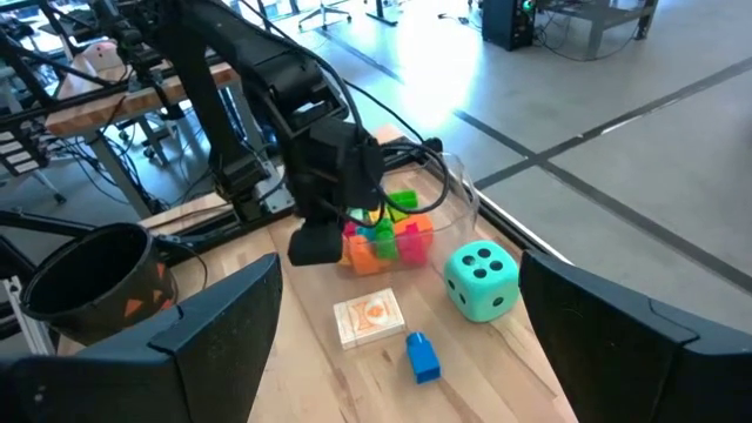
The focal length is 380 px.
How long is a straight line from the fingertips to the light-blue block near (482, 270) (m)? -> 0.423 m
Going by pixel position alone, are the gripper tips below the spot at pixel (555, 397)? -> no
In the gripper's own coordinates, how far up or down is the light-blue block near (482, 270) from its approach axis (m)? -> down 0.200 m
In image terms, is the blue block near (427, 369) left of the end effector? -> no
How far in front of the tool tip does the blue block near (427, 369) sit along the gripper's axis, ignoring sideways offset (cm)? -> 27.1 cm
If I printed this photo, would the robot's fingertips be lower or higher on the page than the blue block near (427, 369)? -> higher
